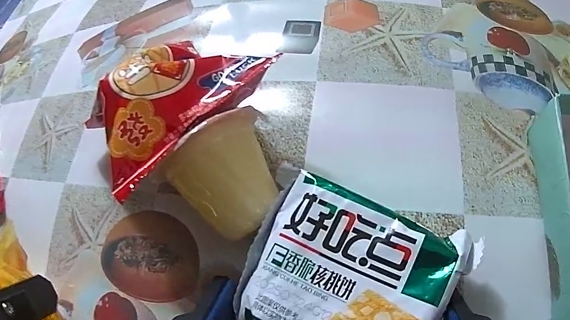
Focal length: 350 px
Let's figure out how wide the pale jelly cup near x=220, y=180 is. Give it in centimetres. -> 3.7 centimetres
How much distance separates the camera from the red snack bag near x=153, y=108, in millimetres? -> 106 millimetres
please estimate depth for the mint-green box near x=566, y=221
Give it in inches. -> 4.0 inches
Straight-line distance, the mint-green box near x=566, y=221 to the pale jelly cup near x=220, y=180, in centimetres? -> 12.1 centimetres
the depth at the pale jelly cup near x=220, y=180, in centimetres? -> 11.3 centimetres
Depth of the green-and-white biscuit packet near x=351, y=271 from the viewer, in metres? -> 0.102 metres
